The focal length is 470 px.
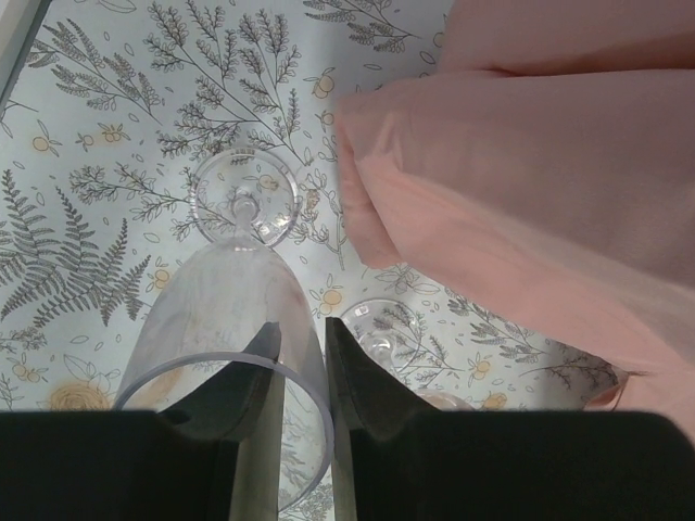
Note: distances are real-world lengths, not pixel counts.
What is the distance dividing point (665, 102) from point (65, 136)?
0.291 m

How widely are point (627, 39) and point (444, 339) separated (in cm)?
27.3

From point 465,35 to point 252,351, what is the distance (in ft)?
0.494

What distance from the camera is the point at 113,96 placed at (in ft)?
0.869

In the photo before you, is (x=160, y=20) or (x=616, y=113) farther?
(x=160, y=20)

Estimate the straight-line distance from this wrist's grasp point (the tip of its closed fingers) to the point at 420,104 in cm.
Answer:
9.3

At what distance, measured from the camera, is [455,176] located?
16.2 centimetres

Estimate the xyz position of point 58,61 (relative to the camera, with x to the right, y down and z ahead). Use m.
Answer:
(-0.166, -0.114, 0.254)

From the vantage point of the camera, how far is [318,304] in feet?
1.102

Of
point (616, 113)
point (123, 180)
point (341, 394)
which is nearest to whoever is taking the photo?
point (341, 394)

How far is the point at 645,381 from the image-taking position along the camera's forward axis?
1.013 feet

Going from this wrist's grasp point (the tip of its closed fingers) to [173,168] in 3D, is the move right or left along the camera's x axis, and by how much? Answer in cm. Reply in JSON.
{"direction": "left", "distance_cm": 9.7}

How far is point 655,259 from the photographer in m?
0.107

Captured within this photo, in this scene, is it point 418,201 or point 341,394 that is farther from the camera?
point 418,201

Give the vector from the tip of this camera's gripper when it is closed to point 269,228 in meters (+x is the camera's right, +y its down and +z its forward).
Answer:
(-0.039, -0.042, 0.161)

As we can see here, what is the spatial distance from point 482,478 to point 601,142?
0.103 m

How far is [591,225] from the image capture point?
0.119 metres

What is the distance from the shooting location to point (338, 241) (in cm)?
32.2

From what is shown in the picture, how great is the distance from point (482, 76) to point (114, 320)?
0.277m

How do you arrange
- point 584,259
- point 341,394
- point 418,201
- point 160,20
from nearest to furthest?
point 341,394 → point 584,259 → point 418,201 → point 160,20

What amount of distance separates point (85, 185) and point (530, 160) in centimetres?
26.0

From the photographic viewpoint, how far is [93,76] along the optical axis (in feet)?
0.852

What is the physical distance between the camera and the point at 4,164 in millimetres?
266

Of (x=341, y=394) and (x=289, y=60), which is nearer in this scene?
(x=341, y=394)

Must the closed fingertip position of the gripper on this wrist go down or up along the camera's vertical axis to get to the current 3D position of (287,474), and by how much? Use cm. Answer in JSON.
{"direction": "down", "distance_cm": 3.8}

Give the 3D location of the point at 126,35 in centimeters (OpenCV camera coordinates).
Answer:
(-12.6, -12.8, 25.6)

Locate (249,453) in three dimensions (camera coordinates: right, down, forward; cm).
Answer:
(-1.3, 2.4, 5.8)
